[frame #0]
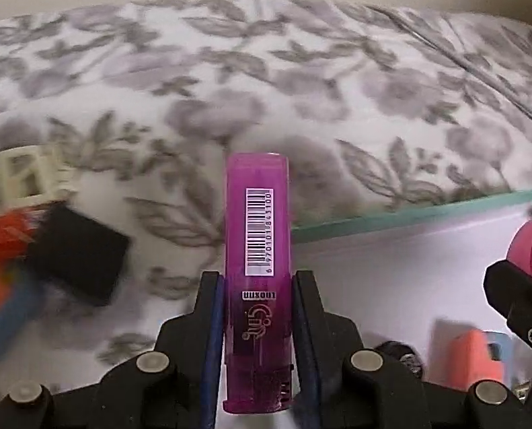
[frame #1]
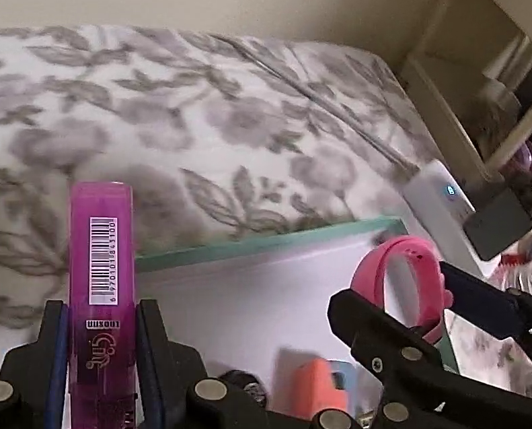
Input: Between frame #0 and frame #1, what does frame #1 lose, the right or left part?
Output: left
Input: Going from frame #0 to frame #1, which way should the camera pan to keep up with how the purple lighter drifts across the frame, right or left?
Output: left
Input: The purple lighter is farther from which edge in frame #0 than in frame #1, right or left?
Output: left
